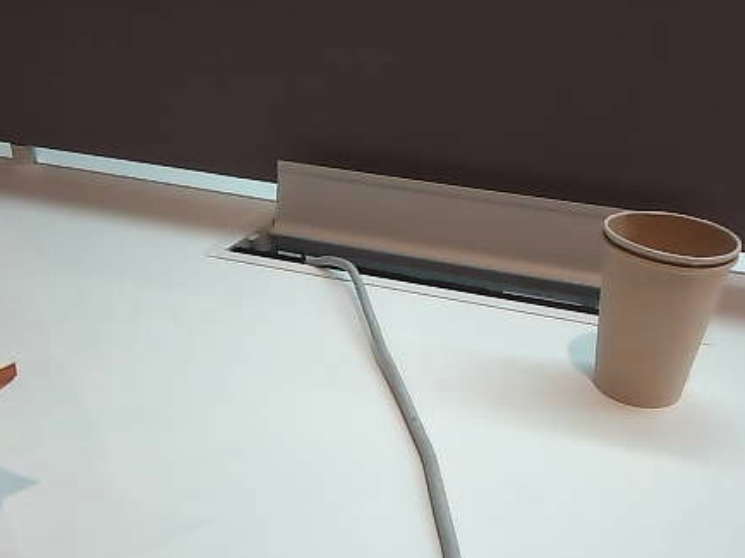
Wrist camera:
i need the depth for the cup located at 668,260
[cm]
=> ~40.8 cm.
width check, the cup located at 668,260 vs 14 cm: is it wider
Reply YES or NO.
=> NO.
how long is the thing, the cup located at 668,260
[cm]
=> ~11.4 cm.
